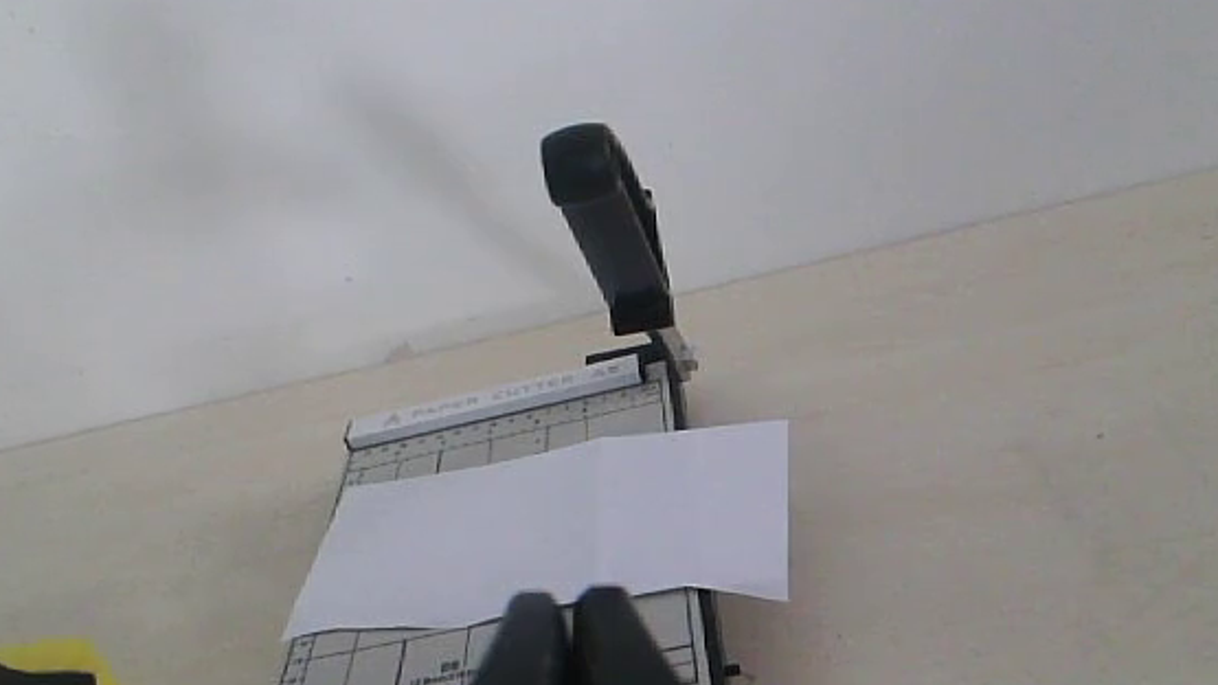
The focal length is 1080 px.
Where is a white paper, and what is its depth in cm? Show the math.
Location: (644, 512)
Edges: (321, 547), (787, 510)
Apparent span = √((787 - 321)² + (547 - 510)²) = 467 px
Physical span ≈ 21.8 cm
Depth = focal length × physical span / apparent span = 1080 × 21.8 / 467 = 50.4 cm
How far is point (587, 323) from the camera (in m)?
0.696
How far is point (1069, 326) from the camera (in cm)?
55.0
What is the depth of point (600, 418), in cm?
53.5
